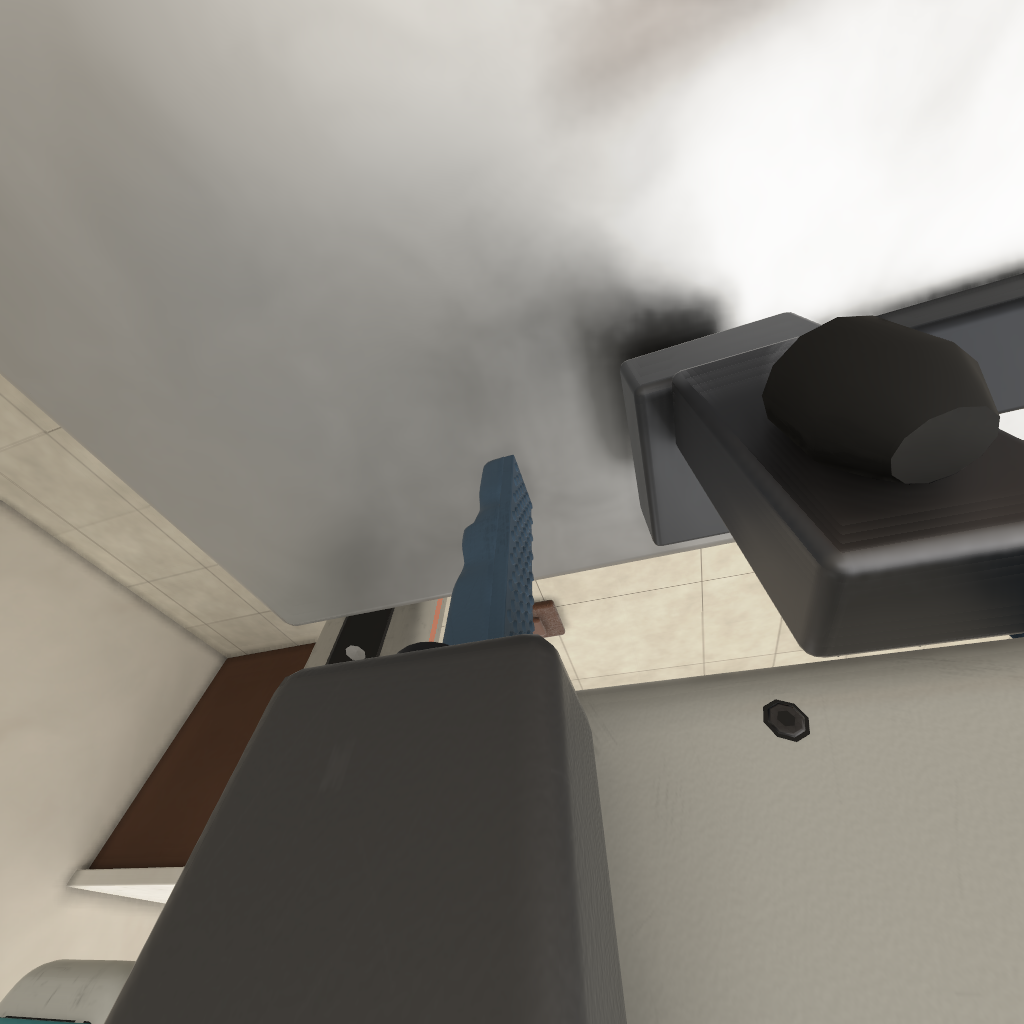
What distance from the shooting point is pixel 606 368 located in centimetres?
15.8

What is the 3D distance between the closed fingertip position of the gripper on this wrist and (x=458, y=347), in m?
0.063

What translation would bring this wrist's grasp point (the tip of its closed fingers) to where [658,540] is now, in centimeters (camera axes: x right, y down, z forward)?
(5.4, 2.3, 1.7)

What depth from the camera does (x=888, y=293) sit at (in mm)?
139

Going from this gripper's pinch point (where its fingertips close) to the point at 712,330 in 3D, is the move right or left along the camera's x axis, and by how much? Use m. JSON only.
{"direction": "right", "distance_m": 0.073}

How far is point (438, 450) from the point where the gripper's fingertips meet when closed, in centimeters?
6.6

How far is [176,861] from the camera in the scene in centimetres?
122.1

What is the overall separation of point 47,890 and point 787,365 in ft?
7.368

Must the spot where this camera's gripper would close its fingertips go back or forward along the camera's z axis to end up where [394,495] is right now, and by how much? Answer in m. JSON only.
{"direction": "forward", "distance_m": 0.067}

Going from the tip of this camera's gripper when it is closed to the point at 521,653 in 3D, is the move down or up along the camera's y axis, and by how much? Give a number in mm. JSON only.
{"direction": "down", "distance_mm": 25}

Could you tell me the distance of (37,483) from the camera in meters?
1.249

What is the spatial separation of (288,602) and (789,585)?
0.287m

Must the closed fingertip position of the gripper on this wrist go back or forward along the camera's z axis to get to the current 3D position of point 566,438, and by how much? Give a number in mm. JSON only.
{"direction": "forward", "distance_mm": 43}

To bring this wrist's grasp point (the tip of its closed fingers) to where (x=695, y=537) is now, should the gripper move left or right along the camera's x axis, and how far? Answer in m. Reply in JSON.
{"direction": "right", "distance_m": 0.068}

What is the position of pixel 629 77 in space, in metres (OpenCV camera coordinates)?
(0.033, -0.122, 0.108)

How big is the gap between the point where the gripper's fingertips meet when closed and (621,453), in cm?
6.9

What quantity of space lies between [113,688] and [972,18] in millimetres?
2280

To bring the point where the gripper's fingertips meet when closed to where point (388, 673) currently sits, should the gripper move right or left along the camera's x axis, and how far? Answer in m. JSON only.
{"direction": "left", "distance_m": 0.017}

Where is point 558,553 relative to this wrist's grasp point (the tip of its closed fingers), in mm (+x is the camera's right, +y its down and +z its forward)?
(23, 36, 90)

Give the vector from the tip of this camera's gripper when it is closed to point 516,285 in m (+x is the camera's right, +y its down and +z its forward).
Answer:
(-0.003, -0.071, 0.004)
